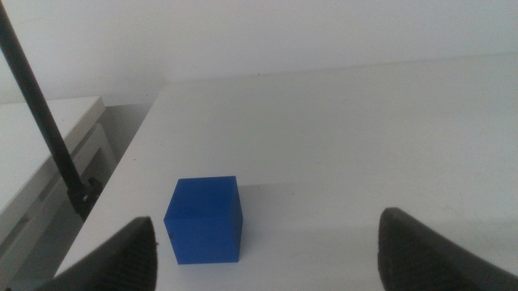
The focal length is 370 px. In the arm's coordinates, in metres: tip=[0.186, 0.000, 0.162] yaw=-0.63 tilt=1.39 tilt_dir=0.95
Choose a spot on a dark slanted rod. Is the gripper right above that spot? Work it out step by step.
Dark slanted rod: at (40, 114)
Going straight down, the gripper lands: below the image
Gap right in the image ≈ -0.244 m
Gap up in the image ≈ 0.270 m
Image right, in the arm's axes = (cos(yaw), sin(yaw)) = (cos(-0.63), sin(-0.63)) = (0.808, -0.589)
Image up, in the arm's axes = (-sin(yaw), cos(yaw)) = (0.589, 0.808)
Move = gap right × image right + gap up × image up = -0.244 × (0.808, -0.589) + 0.270 × (0.589, 0.808) = (-0.038, 0.362) m
Target = tip + move = (0.186, 0.000) + (-0.038, 0.362) = (0.148, 0.362) m
Length of the move = √((-0.038)² + 0.362²) = 0.364 m
Lined up (within 0.02 m)? 0.364 ≥ 0.02, so no
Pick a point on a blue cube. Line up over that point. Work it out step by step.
Blue cube: at (204, 220)
Going straight down, the gripper lands: below the image
Gap right in the image ≈ -0.048 m
Gap up in the image ≈ 0.102 m
Image right, in the arm's axes = (cos(yaw), sin(yaw)) = (cos(-0.63), sin(-0.63)) = (0.808, -0.589)
Image up, in the arm's axes = (-sin(yaw), cos(yaw)) = (0.589, 0.808)
Move = gap right × image right + gap up × image up = -0.048 × (0.808, -0.589) + 0.102 × (0.589, 0.808) = (0.021, 0.111) m
Target = tip + move = (0.186, 0.000) + (0.021, 0.111) = (0.207, 0.111) m
Length of the move = √(0.021² + 0.111²) = 0.113 m
Lined up before moving (within 0.02 m)? 0.113 ≥ 0.02, so no
